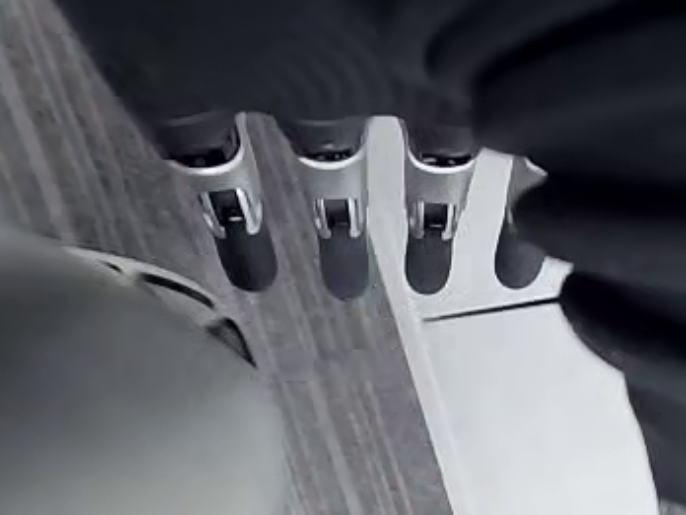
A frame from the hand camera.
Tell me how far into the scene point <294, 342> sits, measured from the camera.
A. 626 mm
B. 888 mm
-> A
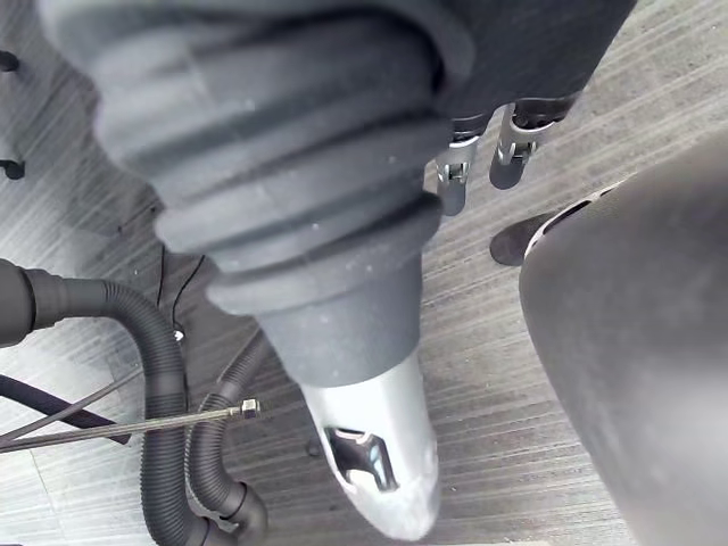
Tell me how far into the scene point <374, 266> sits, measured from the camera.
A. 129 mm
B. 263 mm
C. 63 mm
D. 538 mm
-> C
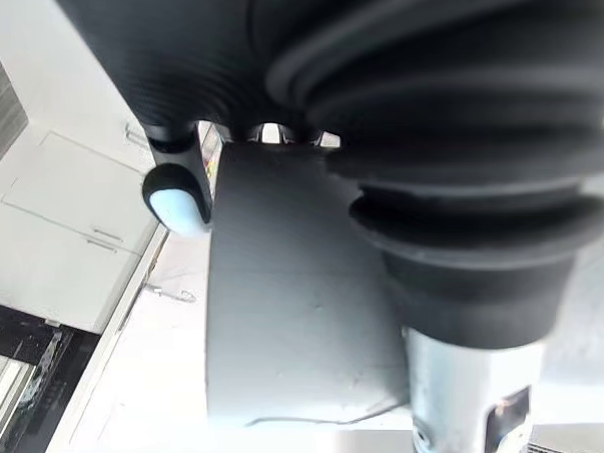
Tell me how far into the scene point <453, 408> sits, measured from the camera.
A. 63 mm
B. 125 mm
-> A
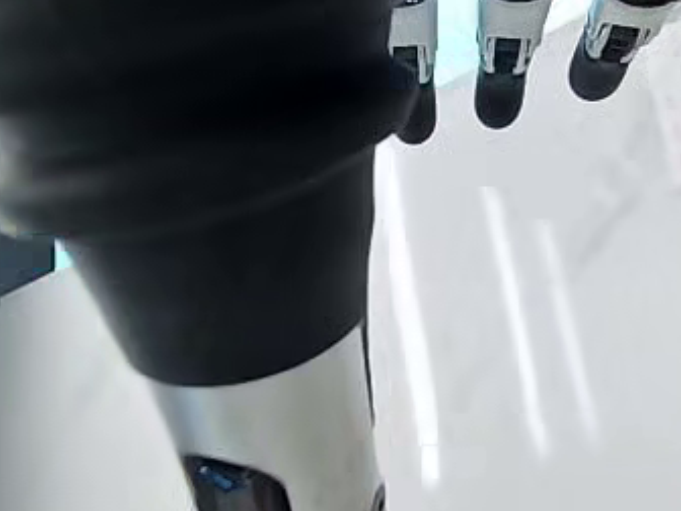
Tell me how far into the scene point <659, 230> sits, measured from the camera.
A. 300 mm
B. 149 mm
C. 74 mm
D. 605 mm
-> D
